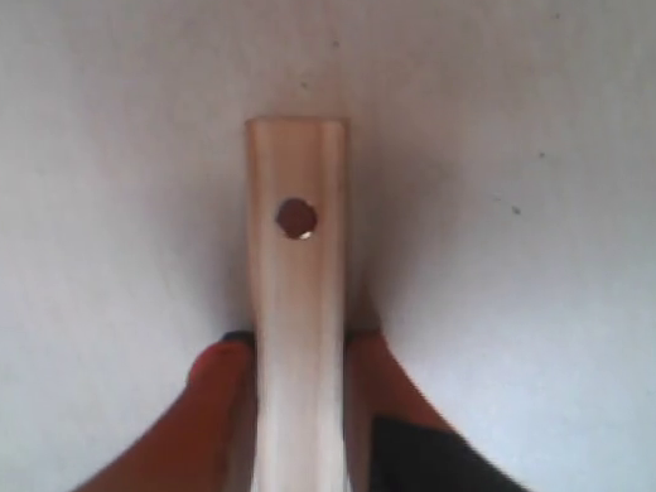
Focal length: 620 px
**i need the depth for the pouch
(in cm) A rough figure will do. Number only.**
pouch not visible

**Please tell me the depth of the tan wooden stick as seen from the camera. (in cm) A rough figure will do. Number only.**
11

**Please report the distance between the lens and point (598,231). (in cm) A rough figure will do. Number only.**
12

